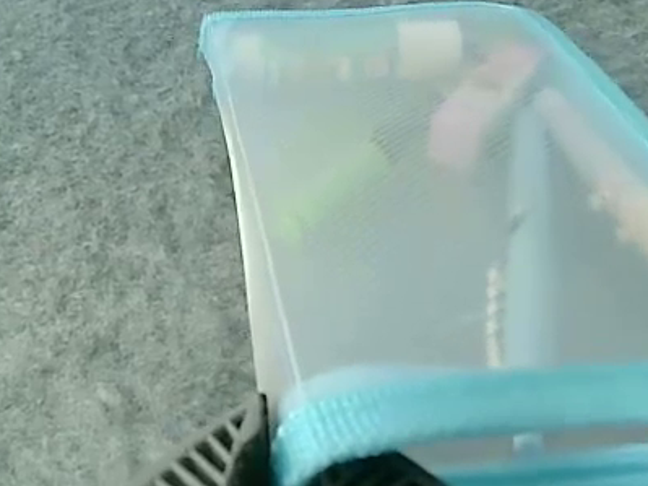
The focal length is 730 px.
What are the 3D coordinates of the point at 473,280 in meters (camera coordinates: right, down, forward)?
(0.045, 0.011, 0.219)

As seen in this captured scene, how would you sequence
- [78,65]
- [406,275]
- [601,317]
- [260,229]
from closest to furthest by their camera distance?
[601,317]
[406,275]
[260,229]
[78,65]

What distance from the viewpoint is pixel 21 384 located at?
0.250m

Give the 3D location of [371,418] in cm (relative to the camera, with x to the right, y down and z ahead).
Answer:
(0.7, 2.7, 11.1)

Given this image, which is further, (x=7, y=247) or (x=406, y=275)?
(x=7, y=247)

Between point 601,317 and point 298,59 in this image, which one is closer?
point 601,317

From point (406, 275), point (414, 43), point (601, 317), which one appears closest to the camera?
point (601, 317)

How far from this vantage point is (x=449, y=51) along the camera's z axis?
0.266m

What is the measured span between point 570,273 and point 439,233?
0.042 m

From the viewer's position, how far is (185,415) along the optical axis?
9.08 inches

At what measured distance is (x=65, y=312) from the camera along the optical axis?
10.27 inches

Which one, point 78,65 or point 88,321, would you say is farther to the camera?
point 78,65

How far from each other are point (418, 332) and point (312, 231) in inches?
2.01

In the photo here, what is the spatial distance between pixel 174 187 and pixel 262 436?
0.175 metres

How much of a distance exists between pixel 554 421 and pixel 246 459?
2.19 inches

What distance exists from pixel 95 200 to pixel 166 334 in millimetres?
68

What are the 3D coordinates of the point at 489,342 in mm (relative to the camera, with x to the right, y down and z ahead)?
(48, 28, 207)

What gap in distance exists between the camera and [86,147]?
0.299 meters

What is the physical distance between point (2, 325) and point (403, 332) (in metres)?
0.146

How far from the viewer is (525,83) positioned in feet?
0.823

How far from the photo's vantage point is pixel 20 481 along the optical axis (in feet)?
0.760

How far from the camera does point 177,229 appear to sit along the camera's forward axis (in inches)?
10.57

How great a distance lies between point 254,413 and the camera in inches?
4.77
